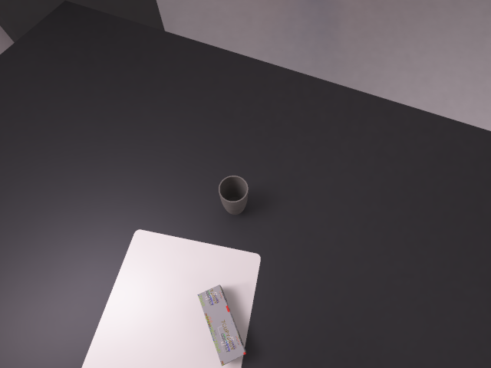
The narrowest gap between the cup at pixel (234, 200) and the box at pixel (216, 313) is 0.12 metres.
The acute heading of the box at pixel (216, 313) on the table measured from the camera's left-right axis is 66 deg.
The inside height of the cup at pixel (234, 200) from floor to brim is 0.07 metres.
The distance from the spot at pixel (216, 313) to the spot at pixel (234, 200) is 0.19 metres.
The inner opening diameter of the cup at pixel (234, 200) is 0.04 metres.
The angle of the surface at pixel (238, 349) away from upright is 90 deg.
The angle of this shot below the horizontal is 64 deg.
